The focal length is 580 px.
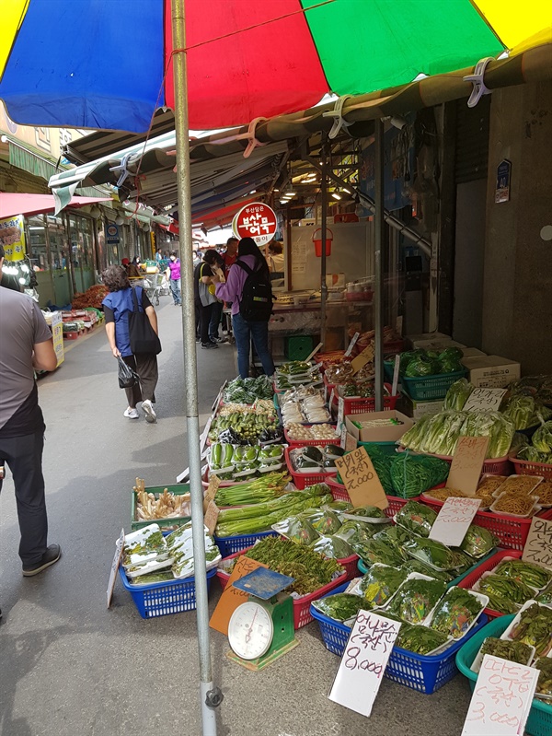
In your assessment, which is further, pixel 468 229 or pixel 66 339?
pixel 66 339

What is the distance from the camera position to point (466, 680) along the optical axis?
2.93m

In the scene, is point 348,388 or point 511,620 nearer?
point 511,620

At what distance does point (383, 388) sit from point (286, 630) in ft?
9.18

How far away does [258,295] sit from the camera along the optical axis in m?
8.53

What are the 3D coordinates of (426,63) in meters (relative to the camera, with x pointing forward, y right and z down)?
(3.66, 0.94, -1.91)

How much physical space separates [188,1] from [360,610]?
3812 millimetres

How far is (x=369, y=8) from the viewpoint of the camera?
12.4ft

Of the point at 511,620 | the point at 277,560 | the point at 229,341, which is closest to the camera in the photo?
the point at 511,620

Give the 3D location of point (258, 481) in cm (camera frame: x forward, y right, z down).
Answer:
(476, -14, 92)

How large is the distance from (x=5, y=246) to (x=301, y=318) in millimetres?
6125

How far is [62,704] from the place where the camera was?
2.94m

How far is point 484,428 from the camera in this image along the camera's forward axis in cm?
434

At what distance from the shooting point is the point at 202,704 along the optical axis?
8.20 ft

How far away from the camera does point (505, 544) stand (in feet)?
12.0

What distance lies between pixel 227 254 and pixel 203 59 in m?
9.86

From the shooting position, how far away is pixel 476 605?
2939 millimetres

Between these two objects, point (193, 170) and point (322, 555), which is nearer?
point (322, 555)

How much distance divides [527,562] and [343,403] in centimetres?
265

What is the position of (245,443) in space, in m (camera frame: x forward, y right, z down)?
(5.57, -0.29, 0.72)

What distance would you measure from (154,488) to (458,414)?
2.53m

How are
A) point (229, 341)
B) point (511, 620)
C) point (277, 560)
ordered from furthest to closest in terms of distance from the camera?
1. point (229, 341)
2. point (277, 560)
3. point (511, 620)

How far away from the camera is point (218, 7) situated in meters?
3.83
